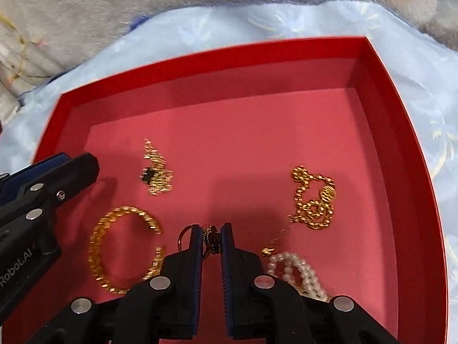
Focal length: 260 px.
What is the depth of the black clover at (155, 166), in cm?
19.0
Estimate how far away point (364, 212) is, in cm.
12.7
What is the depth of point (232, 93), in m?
0.183
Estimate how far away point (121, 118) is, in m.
0.213
